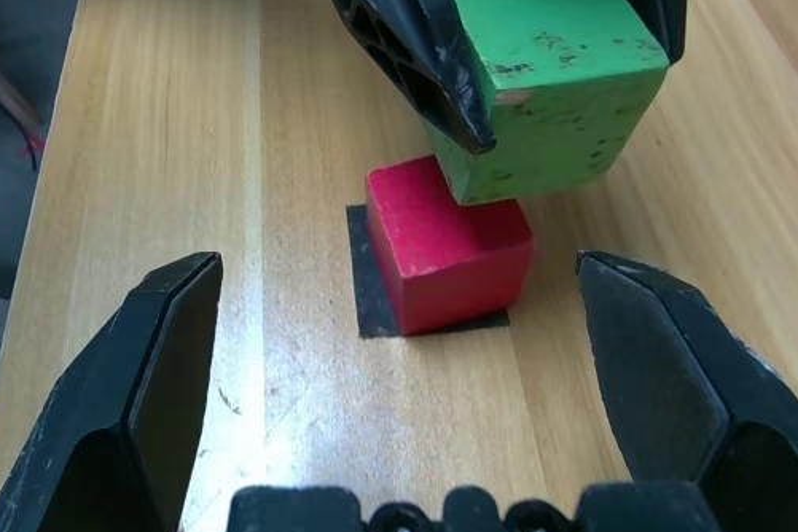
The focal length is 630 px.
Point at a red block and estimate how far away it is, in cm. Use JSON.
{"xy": [448, 241], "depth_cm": 18.1}
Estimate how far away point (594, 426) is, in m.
0.185
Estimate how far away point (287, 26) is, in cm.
30.0
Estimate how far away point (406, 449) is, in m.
0.187
